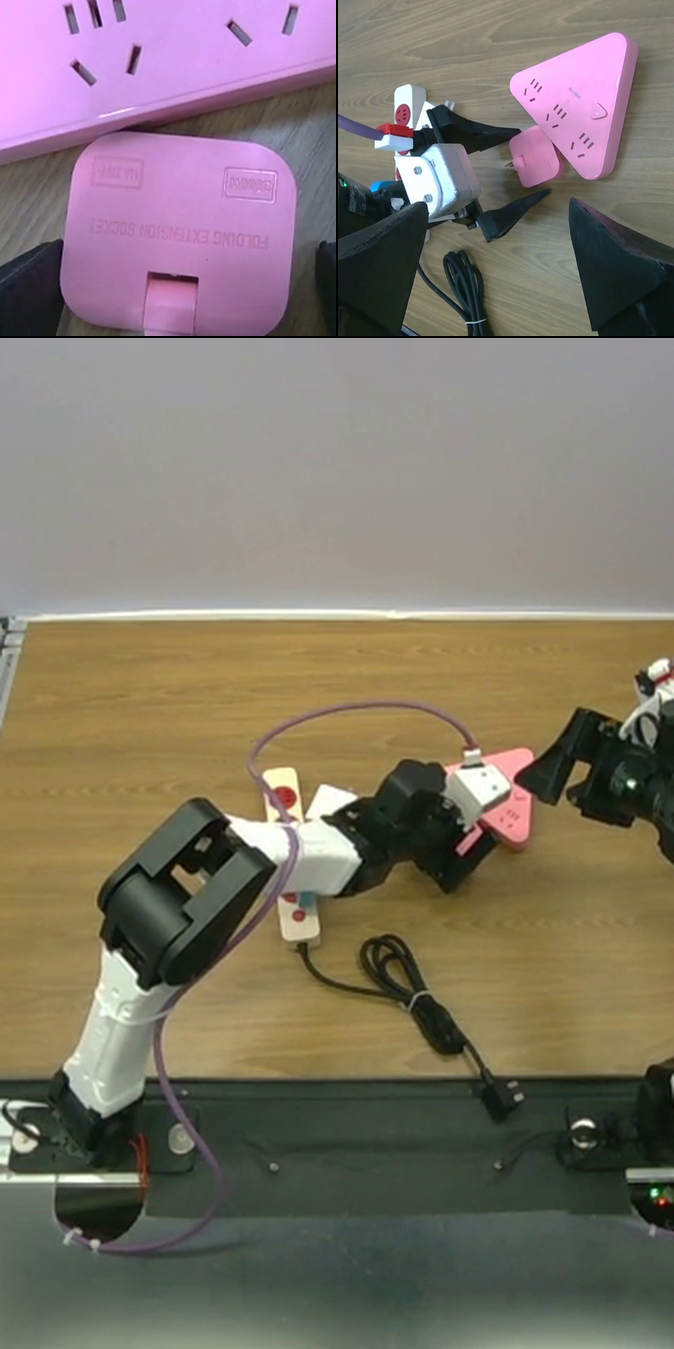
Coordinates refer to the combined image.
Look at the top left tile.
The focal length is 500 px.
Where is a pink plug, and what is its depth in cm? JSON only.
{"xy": [177, 234], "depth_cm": 13.8}
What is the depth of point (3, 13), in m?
0.13
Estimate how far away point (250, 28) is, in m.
0.13
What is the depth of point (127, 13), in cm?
12.8
